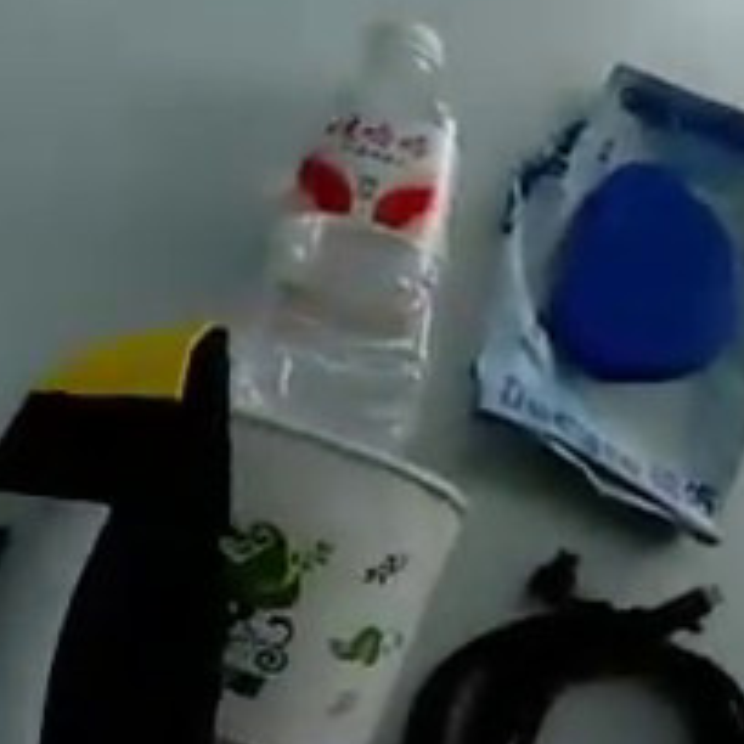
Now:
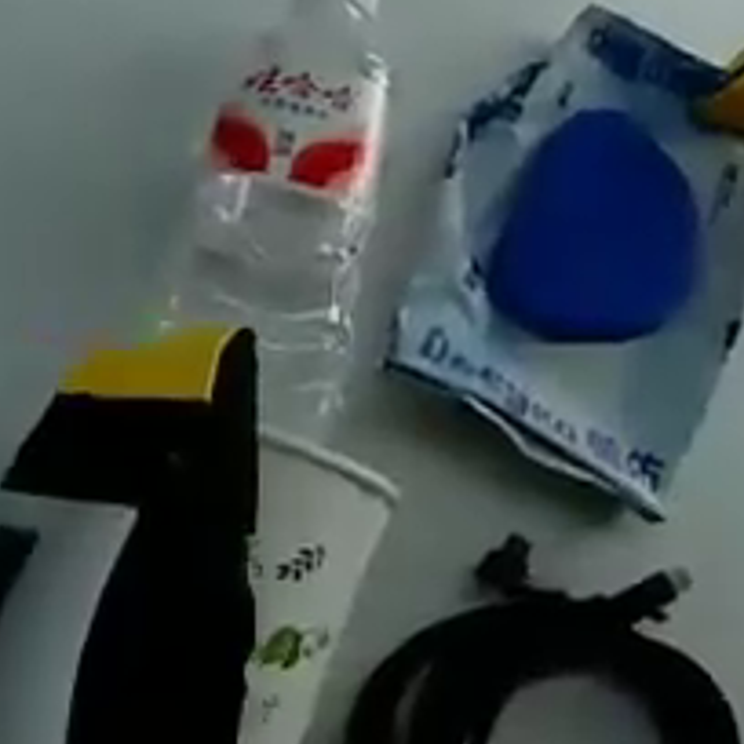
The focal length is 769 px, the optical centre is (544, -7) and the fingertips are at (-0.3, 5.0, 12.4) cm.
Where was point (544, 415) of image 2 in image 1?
[613, 453]
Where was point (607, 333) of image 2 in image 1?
[655, 372]
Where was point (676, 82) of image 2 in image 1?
[713, 132]
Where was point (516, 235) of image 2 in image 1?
[571, 284]
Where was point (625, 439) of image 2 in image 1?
[682, 472]
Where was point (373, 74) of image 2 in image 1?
[444, 124]
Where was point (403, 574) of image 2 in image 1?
[468, 583]
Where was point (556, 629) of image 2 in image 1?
[599, 637]
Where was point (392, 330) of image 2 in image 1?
[472, 377]
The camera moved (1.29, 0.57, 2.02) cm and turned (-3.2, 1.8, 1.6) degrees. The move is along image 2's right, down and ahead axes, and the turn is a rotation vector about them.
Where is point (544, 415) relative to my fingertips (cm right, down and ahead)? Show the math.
In image 1: (613, 453)
Lens distortion: too large to triangulate
Depth by eye ≈ 20.8 cm
Right of the camera ≈ 0.0 cm
Down from the camera ≈ 12.8 cm
Offset = (right, down, depth) − fingertips = (0.0, 12.8, 20.8) − (-0.3, 5.0, 12.4) = (0.3, 7.8, 8.4) cm
Between the fingers? no
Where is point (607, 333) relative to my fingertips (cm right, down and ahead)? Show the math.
In image 1: (655, 372)
Lens distortion: too large to triangulate
Depth by eye ≈ 24.6 cm
Right of the camera ≈ 2.2 cm
Down from the camera ≈ 11.7 cm
Offset = (right, down, depth) − fingertips = (2.2, 11.7, 24.6) − (-0.3, 5.0, 12.4) = (2.5, 6.7, 12.2) cm
Between the fingers? no
